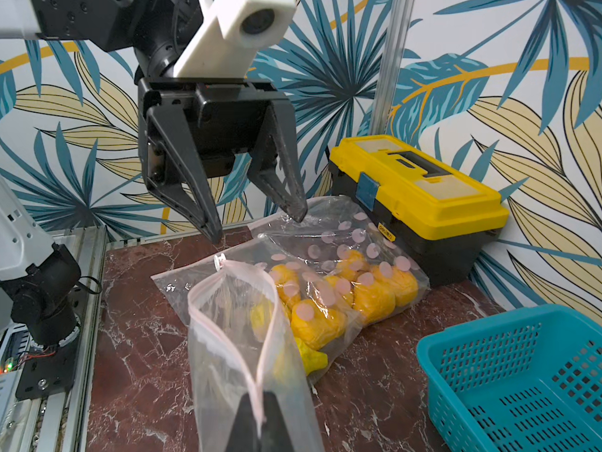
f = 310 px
1. What's the range from the camera to the surface at (14, 410), in centimeters?
36.6
2. Pick the farther one: the surface at (391, 296) or the surface at (272, 433).
surface at (391, 296)
3. Which of these two is further from the camera: the surface at (32, 9), the surface at (532, 264)?
surface at (532, 264)
4. Quick one: depth of the surface at (126, 89), in centimeters?
60.1
5. Estimate depth: the surface at (586, 85). Answer in centimeters.
51.5
6. Could you tell me how far apart the surface at (126, 89) and the surface at (586, 85) really are, in centimeters?
77.0
